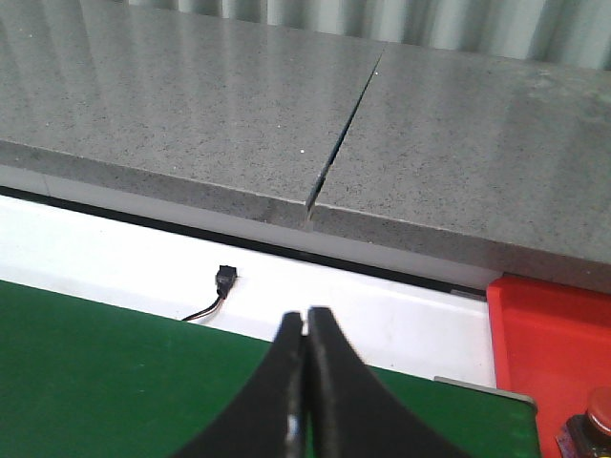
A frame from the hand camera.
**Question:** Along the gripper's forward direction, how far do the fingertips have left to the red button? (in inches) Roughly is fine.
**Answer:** Moving straight along its axis, the tool tip reaches the level of the red button after 8 inches.

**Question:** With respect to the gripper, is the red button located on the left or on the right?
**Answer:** Relative to the end effector, the red button falls on the right.

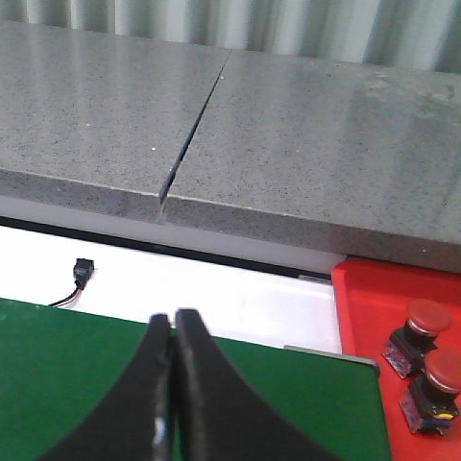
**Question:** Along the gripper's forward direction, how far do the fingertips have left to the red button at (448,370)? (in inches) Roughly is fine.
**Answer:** Moving straight along its axis, the tool tip reaches the level of the red button at (448,370) after 9 inches.

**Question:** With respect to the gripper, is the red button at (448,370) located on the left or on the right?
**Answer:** Relative to the end effector, the red button at (448,370) falls on the right.

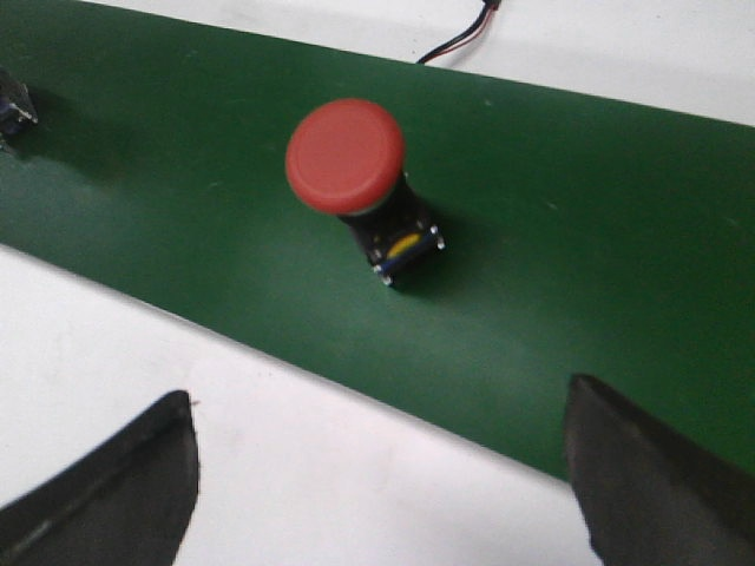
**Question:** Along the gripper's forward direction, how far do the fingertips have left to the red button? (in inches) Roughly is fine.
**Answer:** Moving straight along its axis, the tool tip reaches the level of the red button after 3 inches.

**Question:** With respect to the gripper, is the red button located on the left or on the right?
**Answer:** Relative to the end effector, the red button falls on the left.

